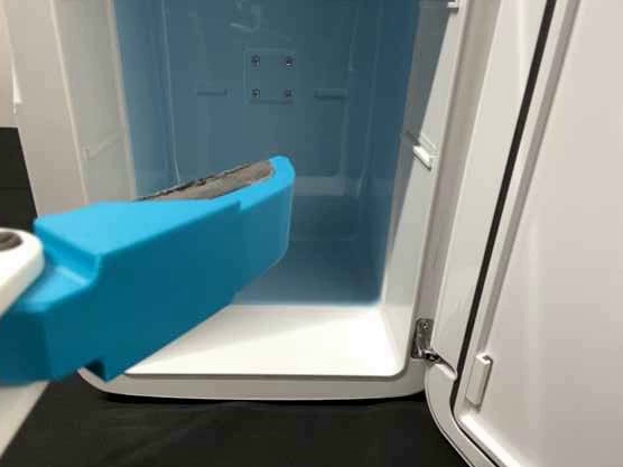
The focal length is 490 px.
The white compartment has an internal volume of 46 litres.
**Question:** Looking at this photo, is the point at x=110, y=6 farther from the camera than the open door seen at x=587, y=244? (Y/N)
**Answer:** Y

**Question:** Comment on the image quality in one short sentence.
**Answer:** The scene is adequately lit, but the image is a little soft and low in resolution.

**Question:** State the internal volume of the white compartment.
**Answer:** 46 litres

**Question:** quick check: the point at x=442, y=68 or the point at x=603, y=156 closer to cam?
**Answer:** point at x=603, y=156

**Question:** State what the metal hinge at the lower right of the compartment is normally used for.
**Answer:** Letting the door swing open and shut

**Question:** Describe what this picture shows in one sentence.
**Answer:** A blue gripper finger with a grey pad is held in front of an open, empty white cabinet-like compartment that resembles a small fridge, with part of its interior looking blue.

